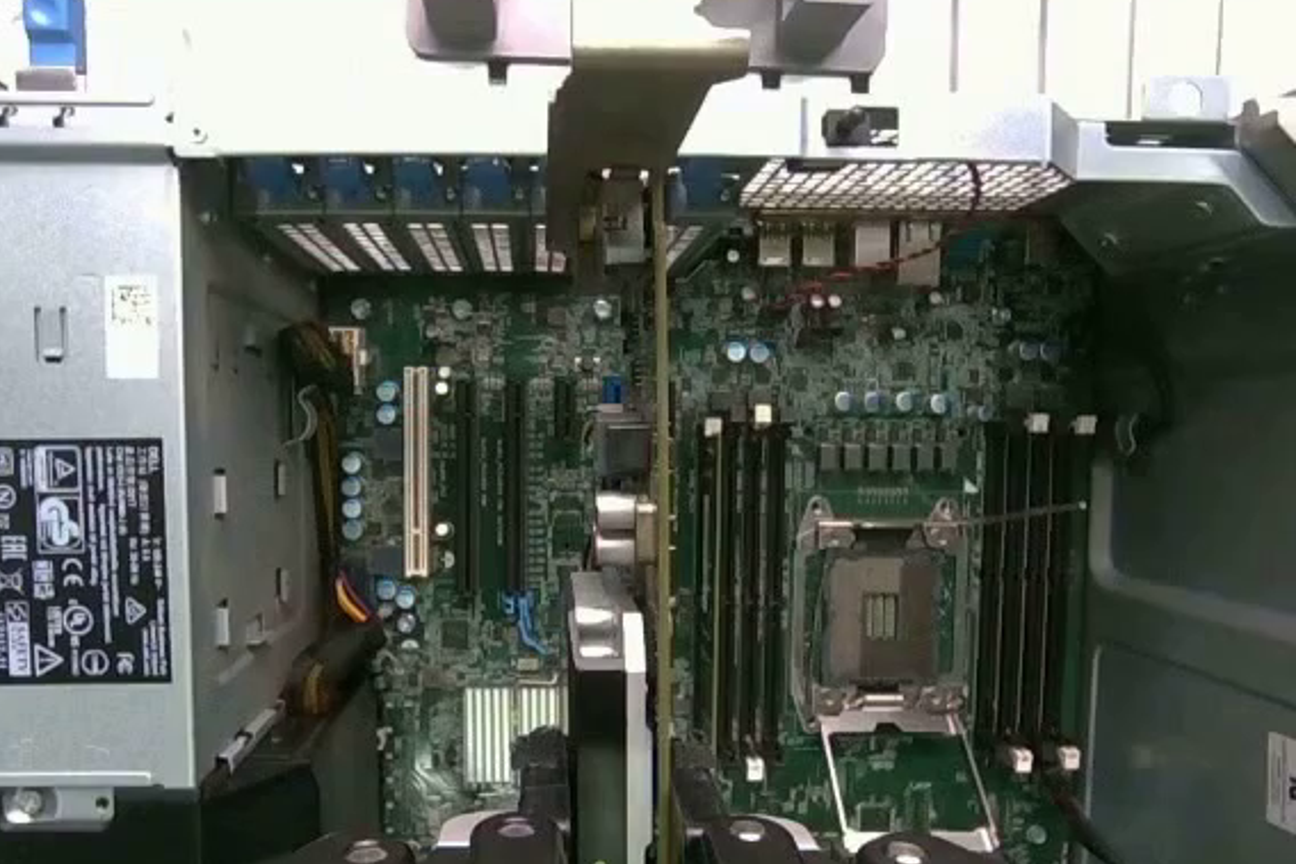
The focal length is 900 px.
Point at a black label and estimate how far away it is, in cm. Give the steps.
Position in the image: (71, 607)
Edge pixels: (64, 440), (73, 682)
Size in pixels = sqrt((73 - 64)**2 + (682 - 440)**2) = 242 px
True size ~ 6.3 cm
Distance = focal length * true size / size in pixels = 900 * 6.3 / 242 = 23.4 cm
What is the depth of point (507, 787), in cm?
38.2
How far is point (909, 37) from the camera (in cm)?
39.6
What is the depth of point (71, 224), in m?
0.227
